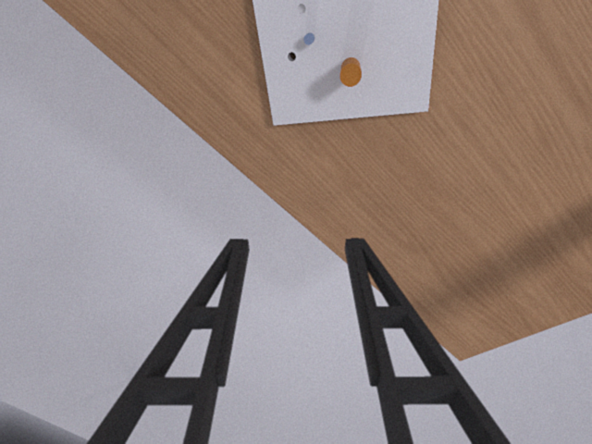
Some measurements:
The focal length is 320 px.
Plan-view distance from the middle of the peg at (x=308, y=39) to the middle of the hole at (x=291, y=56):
1 inch
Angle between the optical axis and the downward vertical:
35°
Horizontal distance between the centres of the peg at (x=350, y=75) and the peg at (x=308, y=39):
2 inches
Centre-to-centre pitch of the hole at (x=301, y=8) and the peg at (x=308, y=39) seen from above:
1 inch
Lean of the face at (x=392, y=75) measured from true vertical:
90°
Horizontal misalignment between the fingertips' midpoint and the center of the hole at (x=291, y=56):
2 inches
